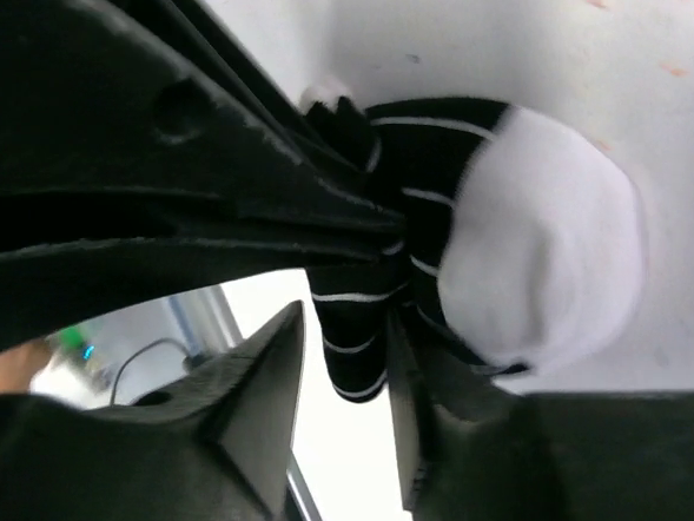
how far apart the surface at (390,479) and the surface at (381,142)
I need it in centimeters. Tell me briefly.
The straight-line distance between the surface at (390,479) and the surface at (381,142) is 16.8 centimeters.
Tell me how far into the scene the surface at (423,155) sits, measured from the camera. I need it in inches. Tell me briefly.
The surface at (423,155) lies at roughly 4.6 inches from the camera.
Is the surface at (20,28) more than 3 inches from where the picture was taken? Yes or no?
no
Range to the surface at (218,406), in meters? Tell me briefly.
From the lens, the surface at (218,406) is about 0.073 meters away.
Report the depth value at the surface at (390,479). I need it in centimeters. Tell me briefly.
The estimated depth of the surface at (390,479) from the camera is 22.2 centimeters.
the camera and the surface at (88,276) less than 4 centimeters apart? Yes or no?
no
